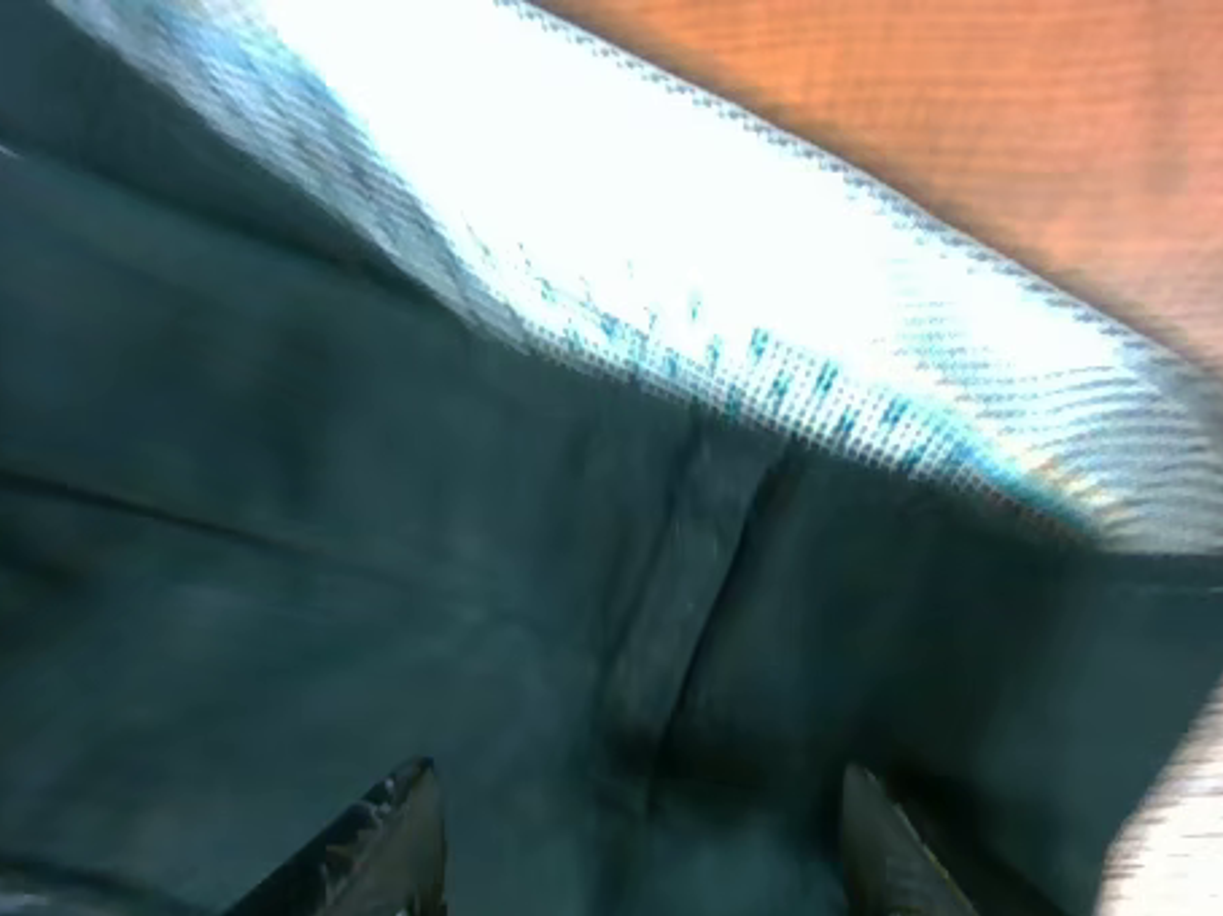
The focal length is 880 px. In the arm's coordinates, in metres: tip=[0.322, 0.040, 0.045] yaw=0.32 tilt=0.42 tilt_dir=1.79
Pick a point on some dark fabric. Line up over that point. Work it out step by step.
Dark fabric: at (254, 542)
Going straight down, the gripper lands at: (648, 674)
Gap right in the image ≈ -0.072 m
Gap up in the image ≈ 0.024 m
Image right, in the arm's axes = (cos(yaw), sin(yaw)) = (cos(0.32), sin(0.32)) = (0.949, 0.315)
Image up, in the arm's axes = (-sin(yaw), cos(yaw)) = (-0.315, 0.949)
Move = gap right × image right + gap up × image up = -0.072 × (0.949, 0.315) + 0.024 × (-0.315, 0.949) = (-0.076, 0.000) m
New position = tip + move = (0.322, 0.040) + (-0.076, 0.000) = (0.246, 0.040) m
Distance to move = √((-0.076)² + 0.000²) = 0.076 m
Lined up before the move (within 0.02 m)? 0.076 ≥ 0.02, so no
